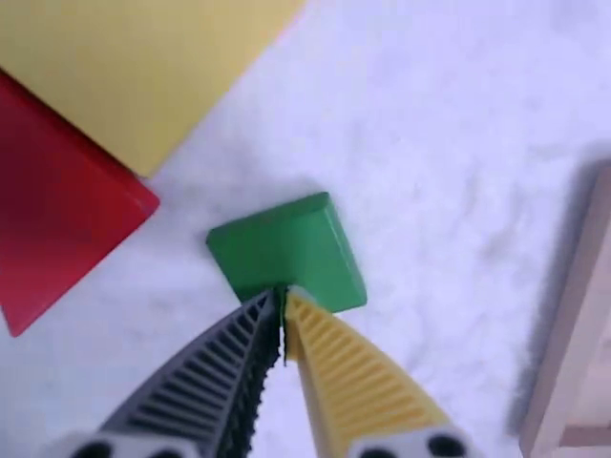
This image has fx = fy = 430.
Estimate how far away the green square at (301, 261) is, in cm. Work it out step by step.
Physical size ≈ 3.6 cm
Endpoints: (231, 285), (349, 245)
Size in pixels = √((349 − 231)² + (285 − 245)²) = 125 px
Depth = focal length × physical size ÷ size in pixels = 430 × 3.6 ÷ 125 = 12.4 cm
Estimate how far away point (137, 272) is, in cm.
13.3
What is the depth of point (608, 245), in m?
0.114
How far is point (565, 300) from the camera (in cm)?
13.1
